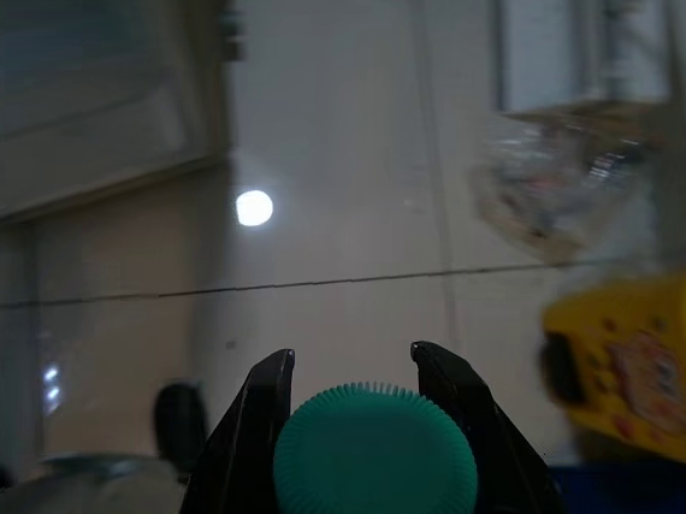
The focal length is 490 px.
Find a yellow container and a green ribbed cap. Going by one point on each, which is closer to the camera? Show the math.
Yellow container: at (621, 347), depth ≈ 56.9 cm
Green ribbed cap: at (376, 467), depth ≈ 6.8 cm
Depths: 6.8 < 56.9
Answer: green ribbed cap
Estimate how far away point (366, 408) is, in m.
0.076
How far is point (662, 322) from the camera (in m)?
0.509
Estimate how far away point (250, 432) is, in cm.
7.8
